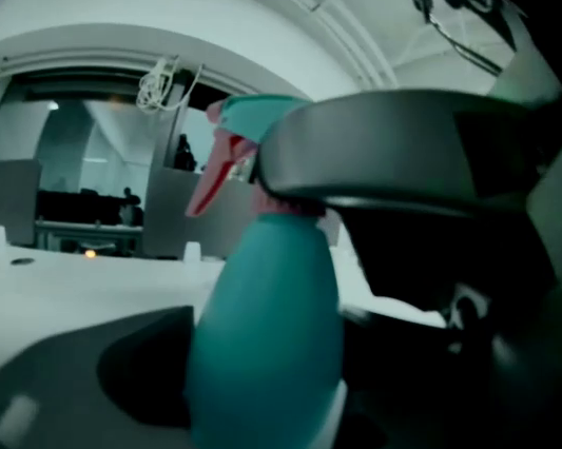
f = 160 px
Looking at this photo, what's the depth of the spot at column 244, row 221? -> Looks like 18.9 in.
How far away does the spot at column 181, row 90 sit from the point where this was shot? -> Depth: 24.3 in.
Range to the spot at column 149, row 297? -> The depth is 6.8 in.
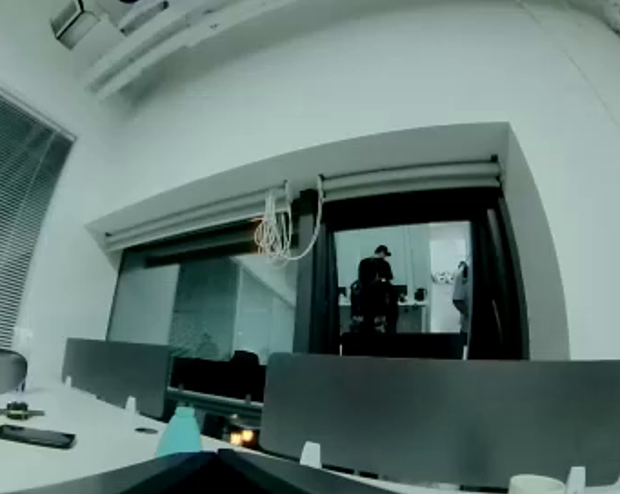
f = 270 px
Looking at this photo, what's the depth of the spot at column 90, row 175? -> Looks like 59.2 in.
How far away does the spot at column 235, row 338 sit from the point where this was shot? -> Depth: 58.7 in.
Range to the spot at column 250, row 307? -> The depth is 60.4 in.
